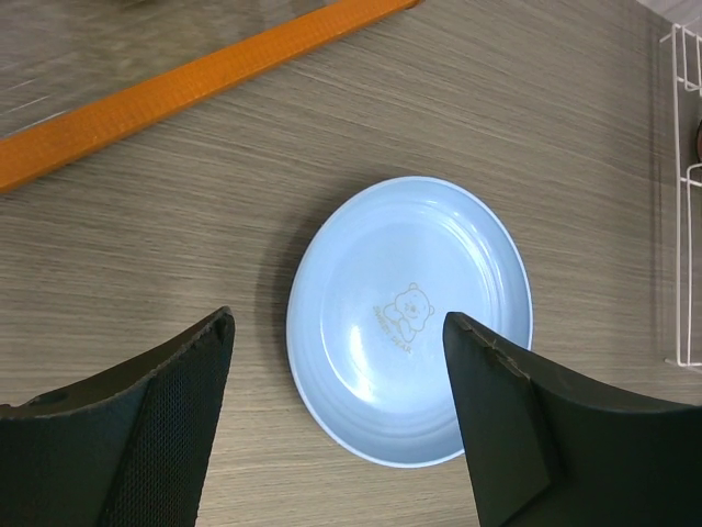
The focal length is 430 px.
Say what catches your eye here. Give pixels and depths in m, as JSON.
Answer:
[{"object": "light blue plate", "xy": [411, 317], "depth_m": 0.315}, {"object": "orange wooden slatted shelf", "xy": [197, 76], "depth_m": 0.243}]

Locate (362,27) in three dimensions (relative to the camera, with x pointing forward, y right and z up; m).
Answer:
(0.298, 0.007, 0.166)

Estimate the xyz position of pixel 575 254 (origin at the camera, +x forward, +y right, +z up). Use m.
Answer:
(0.403, 0.210, 0.011)

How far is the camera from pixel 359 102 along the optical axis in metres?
0.312

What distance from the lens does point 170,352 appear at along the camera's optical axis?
10.2 centimetres

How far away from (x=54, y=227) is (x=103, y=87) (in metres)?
0.083

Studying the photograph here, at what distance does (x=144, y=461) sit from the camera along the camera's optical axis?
0.081 m

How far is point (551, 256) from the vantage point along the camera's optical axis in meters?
0.389

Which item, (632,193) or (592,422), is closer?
(592,422)

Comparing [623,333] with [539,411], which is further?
[623,333]

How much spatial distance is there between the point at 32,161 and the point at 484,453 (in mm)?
236

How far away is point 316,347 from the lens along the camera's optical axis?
27.7cm

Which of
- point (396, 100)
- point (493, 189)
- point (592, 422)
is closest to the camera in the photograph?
point (592, 422)

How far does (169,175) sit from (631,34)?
500 millimetres

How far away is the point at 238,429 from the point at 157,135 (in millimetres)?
184

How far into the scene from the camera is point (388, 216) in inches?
11.93

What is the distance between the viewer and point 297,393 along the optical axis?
28.1cm

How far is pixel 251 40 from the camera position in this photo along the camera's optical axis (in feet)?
0.846
